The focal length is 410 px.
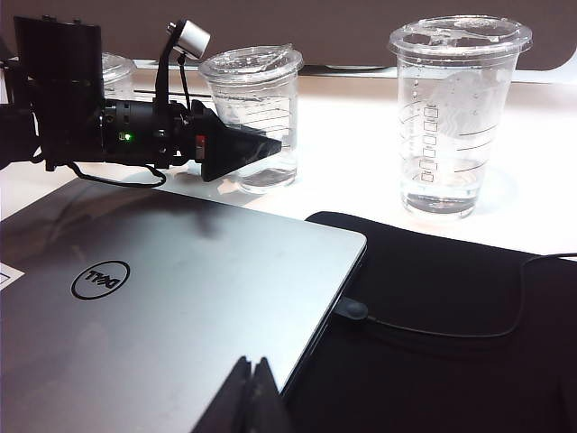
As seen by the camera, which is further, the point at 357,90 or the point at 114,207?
the point at 357,90

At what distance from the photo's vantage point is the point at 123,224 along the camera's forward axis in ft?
1.161

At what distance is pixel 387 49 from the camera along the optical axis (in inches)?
25.87

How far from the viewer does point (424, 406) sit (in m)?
0.213

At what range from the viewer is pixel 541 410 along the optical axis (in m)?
0.205

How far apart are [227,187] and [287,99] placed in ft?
0.393

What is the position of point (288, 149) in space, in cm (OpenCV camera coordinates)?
(-0.6, -6.5, 40.6)

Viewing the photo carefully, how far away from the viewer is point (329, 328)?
0.839 ft

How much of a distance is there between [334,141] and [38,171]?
370 millimetres

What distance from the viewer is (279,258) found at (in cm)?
29.5

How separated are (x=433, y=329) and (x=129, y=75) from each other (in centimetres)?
42.8

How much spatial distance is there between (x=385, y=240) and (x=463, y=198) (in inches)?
3.15

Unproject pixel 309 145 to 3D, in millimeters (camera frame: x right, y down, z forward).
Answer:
(20, -86, 507)

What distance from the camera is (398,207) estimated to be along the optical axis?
38.0cm

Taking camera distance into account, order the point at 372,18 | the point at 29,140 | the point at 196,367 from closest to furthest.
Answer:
1. the point at 196,367
2. the point at 29,140
3. the point at 372,18

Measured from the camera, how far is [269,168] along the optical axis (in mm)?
413

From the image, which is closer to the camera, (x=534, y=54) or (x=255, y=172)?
(x=255, y=172)
